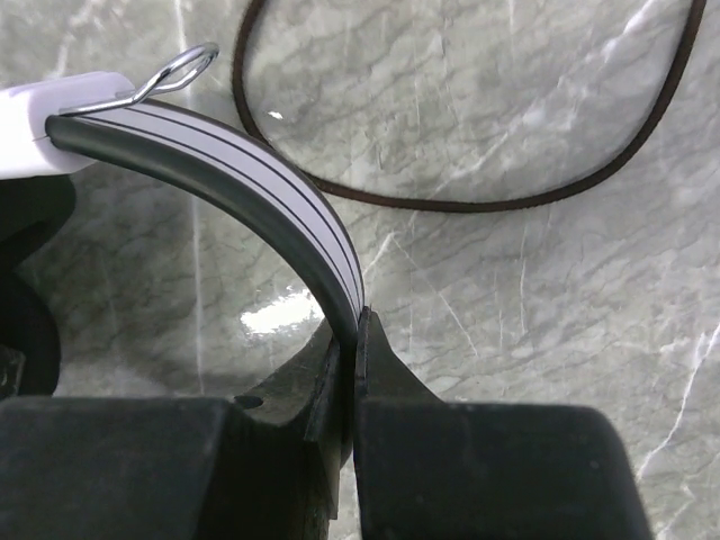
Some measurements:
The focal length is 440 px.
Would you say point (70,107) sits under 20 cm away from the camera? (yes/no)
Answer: Yes
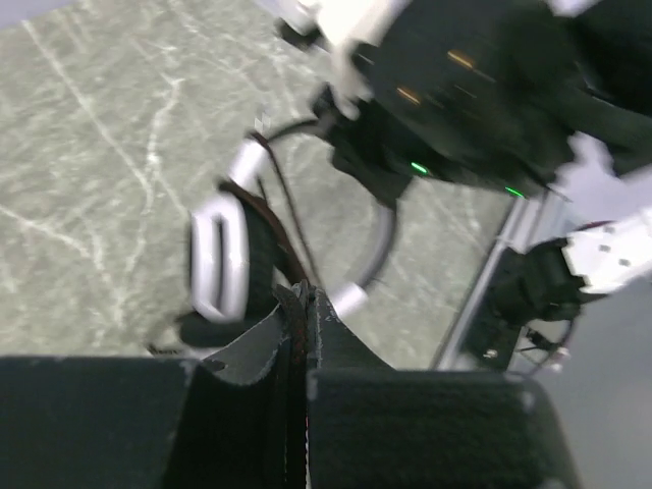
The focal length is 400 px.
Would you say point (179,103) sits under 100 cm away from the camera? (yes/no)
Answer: Yes
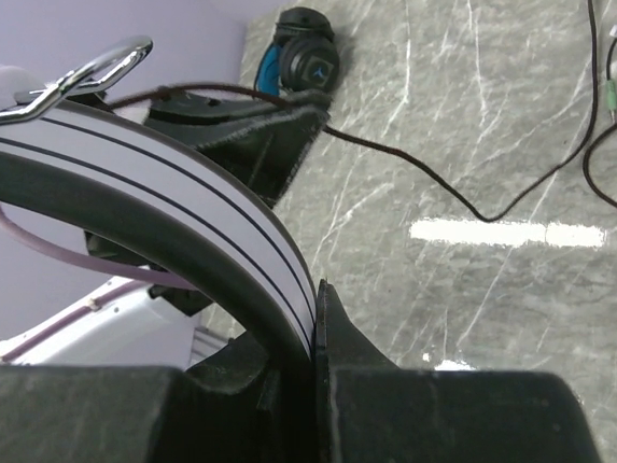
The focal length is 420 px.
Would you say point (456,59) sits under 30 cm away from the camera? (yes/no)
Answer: No
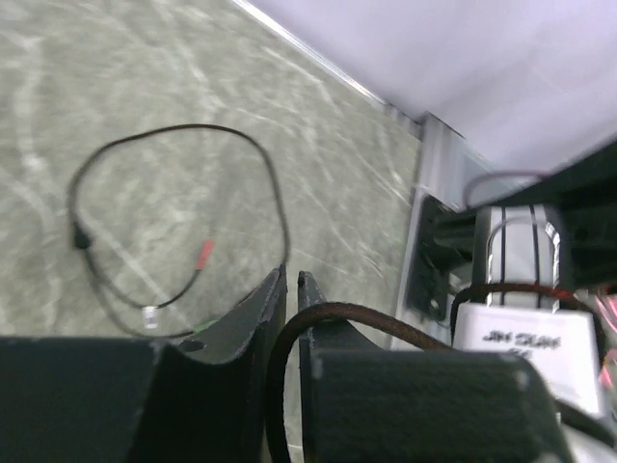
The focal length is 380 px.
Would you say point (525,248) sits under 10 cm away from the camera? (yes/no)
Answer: No
